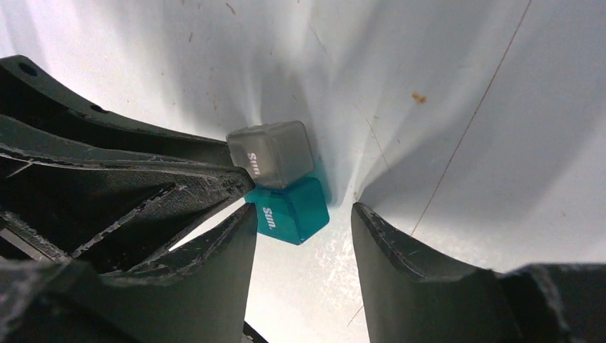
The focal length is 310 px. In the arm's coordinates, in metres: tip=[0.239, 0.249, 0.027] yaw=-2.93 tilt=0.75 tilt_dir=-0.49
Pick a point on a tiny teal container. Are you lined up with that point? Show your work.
Tiny teal container: at (291, 207)
Spot straight below the gripper: (304, 208)
Error right in the picture ≈ -0.001 m
Error up in the picture ≈ 0.004 m
Picture right, in the arm's axes = (cos(yaw), sin(yaw)) = (cos(-2.93), sin(-2.93)) = (-0.978, -0.210)
Picture up, in the arm's axes = (-sin(yaw), cos(yaw)) = (0.210, -0.978)
Move = error right × picture right + error up × picture up = -0.001 × (-0.978, -0.210) + 0.004 × (0.210, -0.978) = (0.002, -0.004) m
Target = tip + move = (0.239, 0.249) + (0.002, -0.004) = (0.241, 0.245) m
Distance to move = √(0.002² + (-0.004)²) = 0.004 m
Lined up (within 0.02 m)? 0.004 < 0.02, so yes
